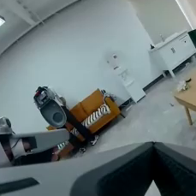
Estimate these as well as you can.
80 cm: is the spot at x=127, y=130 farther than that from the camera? yes
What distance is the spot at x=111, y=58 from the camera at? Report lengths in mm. The camera is 2703 mm from the spot at x=111, y=58.
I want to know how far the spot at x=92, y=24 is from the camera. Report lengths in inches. It's about 111.2 in away.
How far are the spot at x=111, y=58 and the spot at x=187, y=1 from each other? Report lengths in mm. About 2994 mm apart.
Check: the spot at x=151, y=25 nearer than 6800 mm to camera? yes
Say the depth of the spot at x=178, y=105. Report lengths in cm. About 153.6 cm from the camera.
